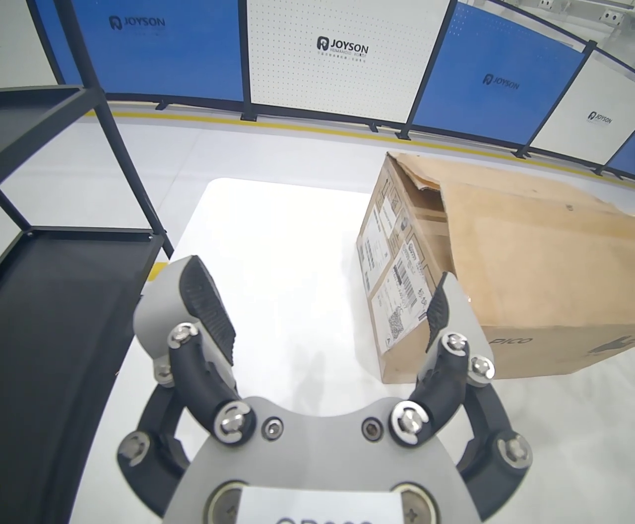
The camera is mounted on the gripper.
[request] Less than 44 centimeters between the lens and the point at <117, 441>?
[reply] yes
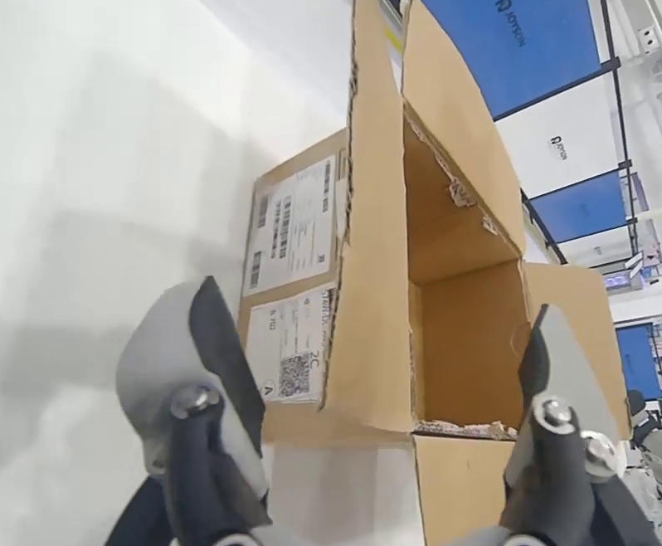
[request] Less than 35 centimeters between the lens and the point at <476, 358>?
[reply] no
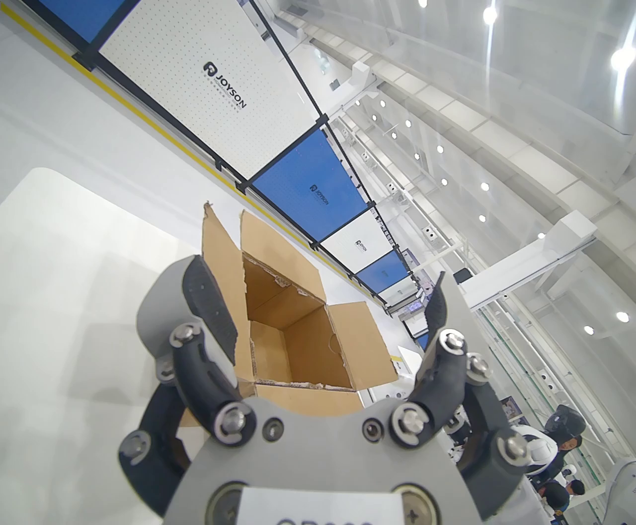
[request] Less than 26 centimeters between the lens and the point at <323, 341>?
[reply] no
